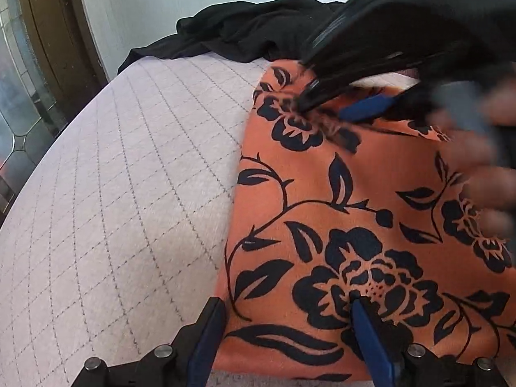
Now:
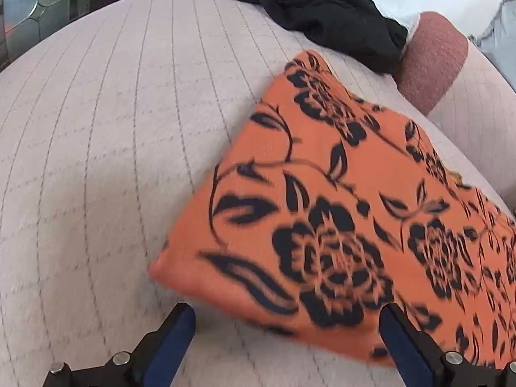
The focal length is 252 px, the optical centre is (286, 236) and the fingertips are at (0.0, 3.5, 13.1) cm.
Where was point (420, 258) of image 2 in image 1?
[463, 239]
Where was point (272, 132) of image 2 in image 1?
[262, 186]
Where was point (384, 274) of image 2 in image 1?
[424, 280]
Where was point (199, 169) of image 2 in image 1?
[214, 243]
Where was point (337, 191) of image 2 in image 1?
[349, 214]
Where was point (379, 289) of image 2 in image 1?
[422, 300]
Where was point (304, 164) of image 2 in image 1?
[304, 203]
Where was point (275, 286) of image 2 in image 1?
[311, 340]
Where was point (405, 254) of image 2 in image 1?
[445, 243]
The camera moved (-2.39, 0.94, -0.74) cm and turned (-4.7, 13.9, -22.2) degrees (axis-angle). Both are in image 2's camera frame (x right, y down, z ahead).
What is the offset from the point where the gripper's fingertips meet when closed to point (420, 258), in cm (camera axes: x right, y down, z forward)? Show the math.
Same point in image 1: (463, 239)
Lens distortion: too large to triangulate
Estimated depth ≈ 17.0 cm
Right of the camera ≈ 10.1 cm
Down from the camera ≈ 1.7 cm
Offset = (right, down, depth) - fingertips = (10.1, 1.7, 17.0) - (0.0, 3.5, 13.1) = (10.1, -1.8, 3.9) cm
Would the fingertips close on that exact spot? no
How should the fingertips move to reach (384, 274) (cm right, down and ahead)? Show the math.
Same point in image 1: (424, 280)
Lens distortion: too large to triangulate
Estimated depth ≈ 14.5 cm
Right of the camera ≈ 6.0 cm
Down from the camera ≈ 2.4 cm
Offset = (right, down, depth) - fingertips = (6.0, 2.4, 14.5) - (0.0, 3.5, 13.1) = (6.0, -1.1, 1.4) cm
Would the fingertips close on that exact spot? no
